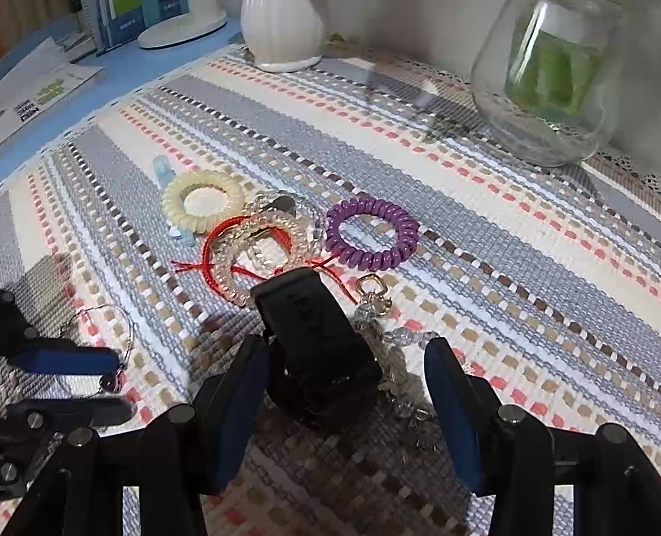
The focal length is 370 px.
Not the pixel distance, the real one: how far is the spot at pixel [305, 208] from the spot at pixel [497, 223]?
12.4 centimetres

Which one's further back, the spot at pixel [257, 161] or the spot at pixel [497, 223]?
The spot at pixel [257, 161]

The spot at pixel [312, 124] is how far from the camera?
28.3 centimetres

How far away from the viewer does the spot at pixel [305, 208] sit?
22.5 centimetres

